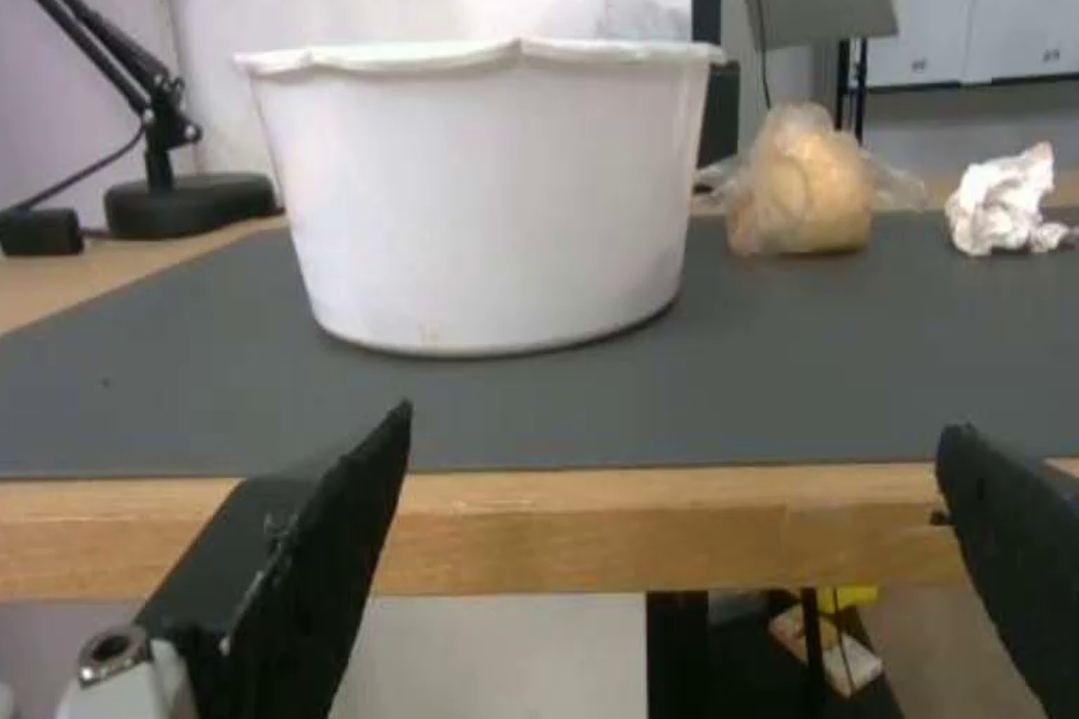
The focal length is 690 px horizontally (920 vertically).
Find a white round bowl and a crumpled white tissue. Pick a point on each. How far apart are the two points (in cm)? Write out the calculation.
White round bowl: pixel (487, 191), depth ≈ 26.7 cm
Crumpled white tissue: pixel (1007, 202), depth ≈ 43.0 cm
Gap in the image plane ≈ 30.0 cm
Depth gap = 43.0 − 26.7 = 16.3 cm
Total distance = √(gap in the image plane² + depth gap²) = √(30.0² + 16.3²) = 34.1 cm
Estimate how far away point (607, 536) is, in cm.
20.5
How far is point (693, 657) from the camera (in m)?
1.214
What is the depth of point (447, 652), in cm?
104.3
